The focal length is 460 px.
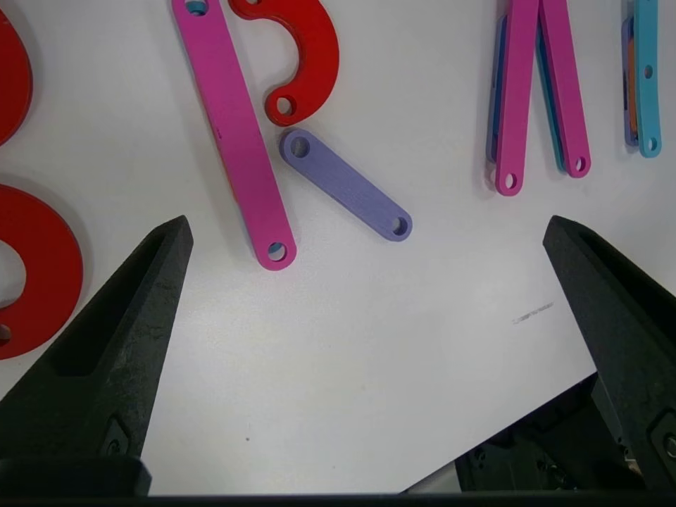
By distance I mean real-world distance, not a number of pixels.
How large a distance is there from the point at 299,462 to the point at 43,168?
195 mm

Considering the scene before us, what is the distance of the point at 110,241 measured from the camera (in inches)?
7.83

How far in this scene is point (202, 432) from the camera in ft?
0.751

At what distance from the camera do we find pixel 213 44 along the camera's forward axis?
7.64 inches

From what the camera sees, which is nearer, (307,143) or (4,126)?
(4,126)

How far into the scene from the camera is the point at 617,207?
1.105ft

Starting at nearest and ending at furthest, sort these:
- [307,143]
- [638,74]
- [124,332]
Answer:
[124,332] → [307,143] → [638,74]

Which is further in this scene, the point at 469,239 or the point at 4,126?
the point at 469,239

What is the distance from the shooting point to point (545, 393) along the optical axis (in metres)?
0.332

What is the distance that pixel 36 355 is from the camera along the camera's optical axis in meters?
0.193

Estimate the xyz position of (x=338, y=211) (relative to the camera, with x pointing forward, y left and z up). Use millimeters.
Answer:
(243, 0, 22)

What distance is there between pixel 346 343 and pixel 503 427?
14.5 centimetres

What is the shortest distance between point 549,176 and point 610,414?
0.291 meters

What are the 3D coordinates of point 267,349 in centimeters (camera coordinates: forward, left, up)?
(23.7, 3.6, -5.0)

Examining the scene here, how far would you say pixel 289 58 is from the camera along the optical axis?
0.220m

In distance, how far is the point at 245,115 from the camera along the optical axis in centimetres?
20.4

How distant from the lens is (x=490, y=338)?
302mm

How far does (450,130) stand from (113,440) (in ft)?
0.786

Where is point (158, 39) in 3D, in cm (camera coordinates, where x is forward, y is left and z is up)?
(19.5, 7.8, 9.3)

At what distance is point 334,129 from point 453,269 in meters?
0.113

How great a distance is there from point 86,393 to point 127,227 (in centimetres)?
14.6

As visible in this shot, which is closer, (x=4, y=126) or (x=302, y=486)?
(x=4, y=126)

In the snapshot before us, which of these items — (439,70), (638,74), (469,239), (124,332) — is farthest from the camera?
(638,74)
